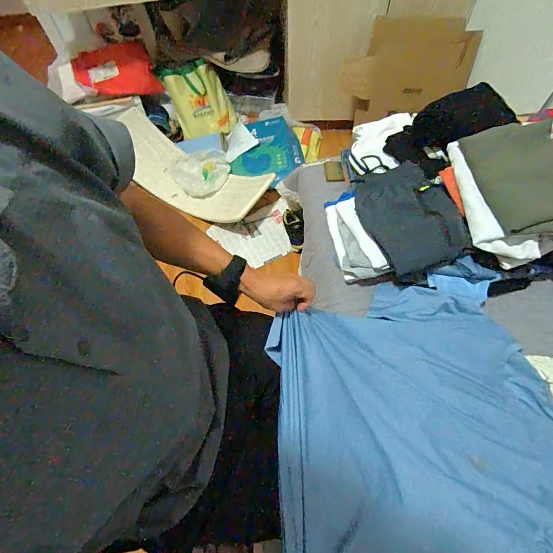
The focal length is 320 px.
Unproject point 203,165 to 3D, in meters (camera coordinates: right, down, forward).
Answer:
(-0.327, -0.502, 1.394)

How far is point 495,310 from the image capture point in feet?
2.285

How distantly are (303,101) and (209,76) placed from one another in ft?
1.516

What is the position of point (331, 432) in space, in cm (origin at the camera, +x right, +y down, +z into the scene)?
(9.0, 25.8, 56.7)

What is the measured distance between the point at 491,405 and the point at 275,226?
3.007 feet

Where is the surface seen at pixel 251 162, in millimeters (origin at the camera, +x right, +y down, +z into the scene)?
(-122, -547, 1492)

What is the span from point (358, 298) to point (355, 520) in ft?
1.294

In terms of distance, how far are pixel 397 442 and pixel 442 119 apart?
708 mm

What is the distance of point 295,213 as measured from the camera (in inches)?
48.99

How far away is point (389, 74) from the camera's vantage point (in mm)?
1265

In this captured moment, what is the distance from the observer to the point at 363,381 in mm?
617

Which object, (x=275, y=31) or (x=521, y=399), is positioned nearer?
(x=521, y=399)

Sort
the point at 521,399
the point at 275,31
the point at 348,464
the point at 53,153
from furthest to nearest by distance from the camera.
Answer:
the point at 275,31 → the point at 521,399 → the point at 348,464 → the point at 53,153

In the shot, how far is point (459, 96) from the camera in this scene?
2.525ft

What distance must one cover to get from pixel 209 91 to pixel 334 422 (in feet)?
4.999

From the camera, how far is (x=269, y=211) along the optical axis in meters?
1.357

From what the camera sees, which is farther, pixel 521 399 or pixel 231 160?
pixel 231 160

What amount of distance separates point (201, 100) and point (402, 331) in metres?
1.422

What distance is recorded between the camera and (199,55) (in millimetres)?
1432

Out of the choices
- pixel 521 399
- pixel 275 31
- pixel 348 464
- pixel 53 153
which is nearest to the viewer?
pixel 53 153

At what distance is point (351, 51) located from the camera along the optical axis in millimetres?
1241

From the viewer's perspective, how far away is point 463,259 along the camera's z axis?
668 millimetres

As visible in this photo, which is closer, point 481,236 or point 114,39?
point 481,236
